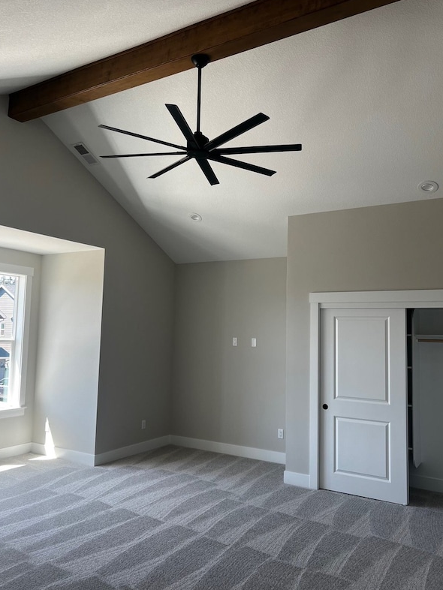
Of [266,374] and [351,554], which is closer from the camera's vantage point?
[351,554]

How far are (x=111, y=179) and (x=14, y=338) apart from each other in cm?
236

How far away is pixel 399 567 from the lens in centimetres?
314

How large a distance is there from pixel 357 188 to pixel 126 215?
282 centimetres

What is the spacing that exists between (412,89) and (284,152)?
3.98ft

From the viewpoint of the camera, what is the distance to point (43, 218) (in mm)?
4731

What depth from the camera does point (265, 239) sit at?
5563 millimetres

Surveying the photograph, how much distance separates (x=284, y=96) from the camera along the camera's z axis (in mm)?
3770

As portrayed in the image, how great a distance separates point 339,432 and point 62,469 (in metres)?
3.01

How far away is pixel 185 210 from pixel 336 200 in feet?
5.76

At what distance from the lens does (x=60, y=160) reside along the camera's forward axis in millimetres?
4904

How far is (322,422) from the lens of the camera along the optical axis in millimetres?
4750

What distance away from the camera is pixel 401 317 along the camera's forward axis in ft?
14.6

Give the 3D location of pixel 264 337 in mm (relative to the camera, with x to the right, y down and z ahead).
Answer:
(547, 537, 5839)

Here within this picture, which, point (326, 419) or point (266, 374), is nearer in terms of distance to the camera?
point (326, 419)

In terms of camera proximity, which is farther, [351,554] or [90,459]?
[90,459]

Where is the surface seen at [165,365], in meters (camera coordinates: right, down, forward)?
(-0.77, 0.97, 6.38)

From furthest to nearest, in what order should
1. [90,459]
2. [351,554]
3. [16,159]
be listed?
[90,459] → [16,159] → [351,554]

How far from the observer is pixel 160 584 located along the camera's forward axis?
283 cm

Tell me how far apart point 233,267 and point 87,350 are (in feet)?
7.01

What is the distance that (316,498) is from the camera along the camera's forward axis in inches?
174

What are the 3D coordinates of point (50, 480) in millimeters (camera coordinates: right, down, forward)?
(-1754, 1900, 4745)

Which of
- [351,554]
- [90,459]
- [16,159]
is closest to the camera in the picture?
[351,554]
